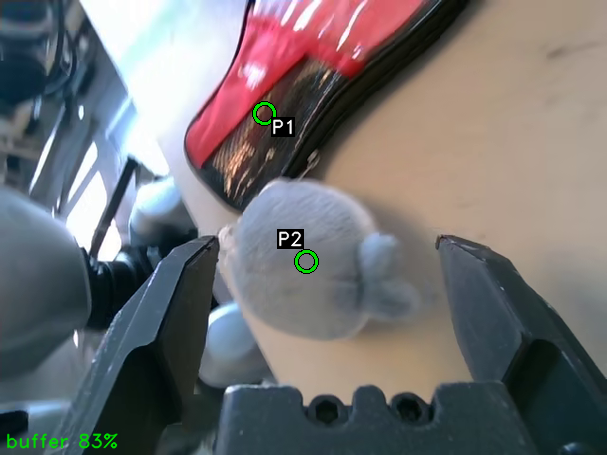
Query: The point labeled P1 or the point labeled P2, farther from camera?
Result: point labeled P1
